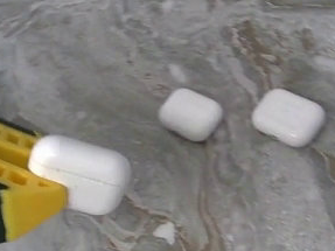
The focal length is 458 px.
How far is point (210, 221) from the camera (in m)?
0.388
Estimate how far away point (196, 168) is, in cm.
41.9
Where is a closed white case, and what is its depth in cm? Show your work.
Position in the image: (79, 174)
Edges: (29, 161), (127, 189)
Size in pixels = sqrt((127 - 29)^2 + (189 - 161)^2) = 102 px
True size ≈ 5.9 cm
Distance from the camera = focal length * true size / size in pixels = 458 * 5.9 / 102 = 26.5 cm
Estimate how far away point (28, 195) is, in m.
0.249
